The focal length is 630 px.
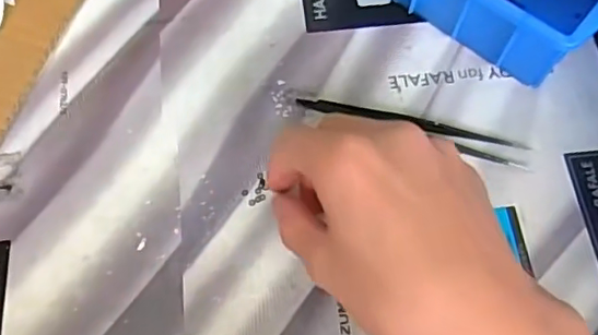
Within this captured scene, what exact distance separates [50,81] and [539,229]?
0.883 ft

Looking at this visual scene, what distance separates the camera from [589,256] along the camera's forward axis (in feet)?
1.019

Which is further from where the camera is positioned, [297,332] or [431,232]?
[297,332]

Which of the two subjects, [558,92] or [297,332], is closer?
[297,332]

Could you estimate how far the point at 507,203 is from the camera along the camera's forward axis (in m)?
0.321

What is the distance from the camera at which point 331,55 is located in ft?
1.158

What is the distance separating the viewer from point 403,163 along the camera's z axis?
0.782 ft

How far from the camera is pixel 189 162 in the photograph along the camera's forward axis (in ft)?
1.074

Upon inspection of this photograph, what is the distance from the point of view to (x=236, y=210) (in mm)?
317

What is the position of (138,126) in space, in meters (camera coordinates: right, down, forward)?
(-0.087, -0.022, 0.336)

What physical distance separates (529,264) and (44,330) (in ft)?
0.761

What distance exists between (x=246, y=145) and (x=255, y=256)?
61 mm

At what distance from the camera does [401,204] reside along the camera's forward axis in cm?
22.8

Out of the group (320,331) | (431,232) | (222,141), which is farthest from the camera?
(222,141)

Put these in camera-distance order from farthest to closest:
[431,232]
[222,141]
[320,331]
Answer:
1. [222,141]
2. [320,331]
3. [431,232]

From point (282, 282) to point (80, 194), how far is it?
11.4cm

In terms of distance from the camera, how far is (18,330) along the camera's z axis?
0.948 feet

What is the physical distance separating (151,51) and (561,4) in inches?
9.21

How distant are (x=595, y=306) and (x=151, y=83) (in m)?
0.252

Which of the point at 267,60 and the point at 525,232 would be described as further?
the point at 267,60

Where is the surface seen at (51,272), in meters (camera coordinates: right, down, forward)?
(-0.120, 0.051, 0.303)

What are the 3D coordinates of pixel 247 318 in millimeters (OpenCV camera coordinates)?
(-24, 71, 295)

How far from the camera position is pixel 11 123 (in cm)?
32.9
